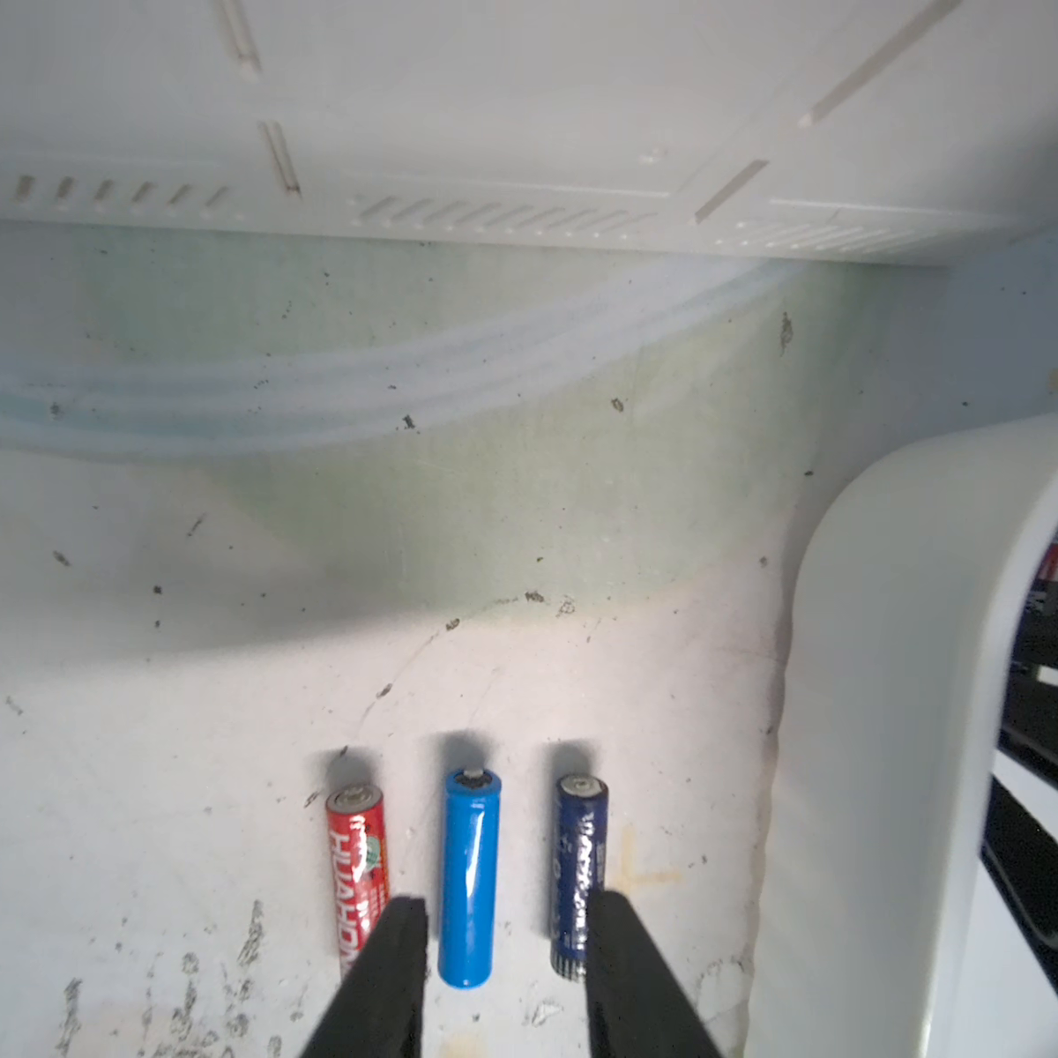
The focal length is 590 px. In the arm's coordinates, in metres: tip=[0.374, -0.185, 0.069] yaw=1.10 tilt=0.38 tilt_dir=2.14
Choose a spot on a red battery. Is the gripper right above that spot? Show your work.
Red battery: pixel (356, 806)
Spot straight below the gripper: (464, 743)
Error right in the image: about -0.026 m
Error up in the image: about -0.008 m
Image right, in the arm's axes = (cos(yaw), sin(yaw)) = (cos(1.10), sin(1.10)) = (0.454, 0.891)
Image up, in the arm's axes = (-sin(yaw), cos(yaw)) = (-0.891, 0.454)
Move = error right * image right + error up * image up = -0.026 * (0.454, 0.891) + (-0.008) * (-0.891, 0.454) = (-0.005, -0.027) m
New position = tip + move = (0.374, -0.185) + (-0.005, -0.027) = (0.369, -0.212) m
Length of the move = sqrt((-0.005)^2 + (-0.027)^2) = 0.027 m
Lined up (within 0.02 m)? 0.027 >= 0.02, so no
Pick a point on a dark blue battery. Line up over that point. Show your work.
Dark blue battery: pixel (579, 843)
Spot straight below the gripper: (464, 743)
Error right in the image: about 0.027 m
Error up in the image: about -0.022 m
Image right, in the arm's axes = (cos(yaw), sin(yaw)) = (cos(1.10), sin(1.10)) = (0.454, 0.891)
Image up, in the arm's axes = (-sin(yaw), cos(yaw)) = (-0.891, 0.454)
Move = error right * image right + error up * image up = 0.027 * (0.454, 0.891) + (-0.022) * (-0.891, 0.454) = (0.032, 0.014) m
New position = tip + move = (0.374, -0.185) + (0.032, 0.014) = (0.406, -0.171) m
Length of the move = sqrt(0.032^2 + 0.014^2) = 0.035 m
Lined up to begin with (within 0.02 m)? 0.035 >= 0.02, so no
